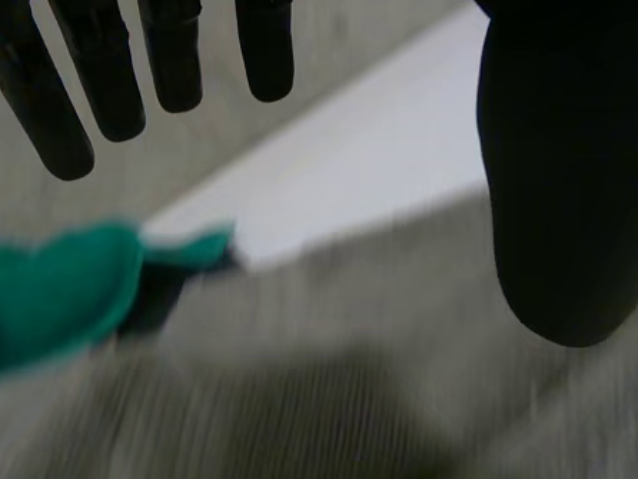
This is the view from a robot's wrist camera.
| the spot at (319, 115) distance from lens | 70.6 centimetres |
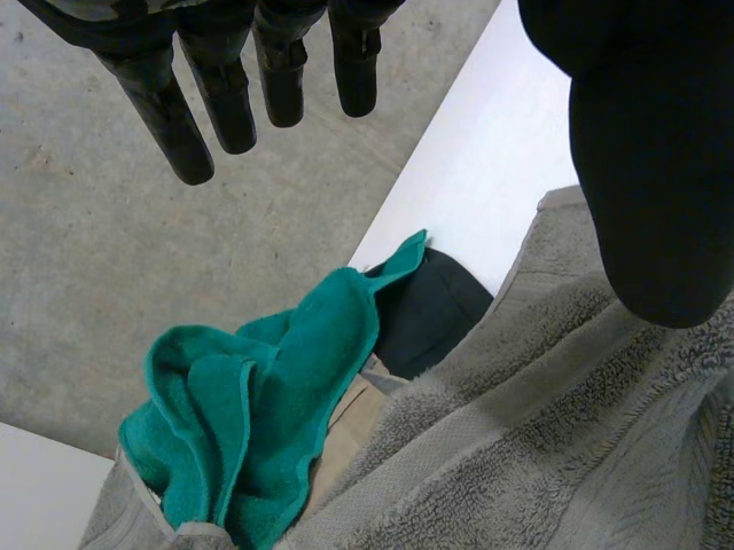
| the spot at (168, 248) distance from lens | 61.0 centimetres |
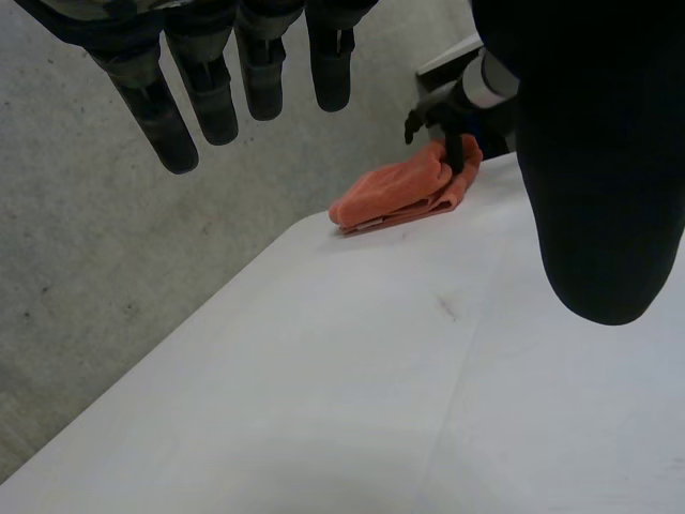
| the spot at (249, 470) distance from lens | 32.3 centimetres |
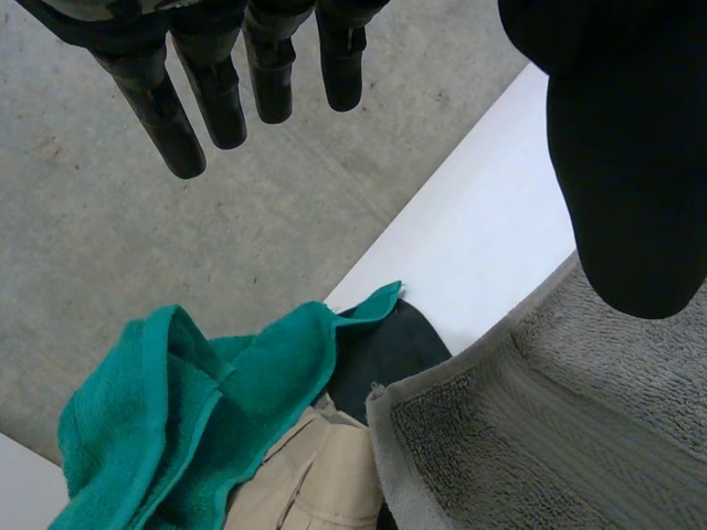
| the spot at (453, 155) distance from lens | 70.0 centimetres |
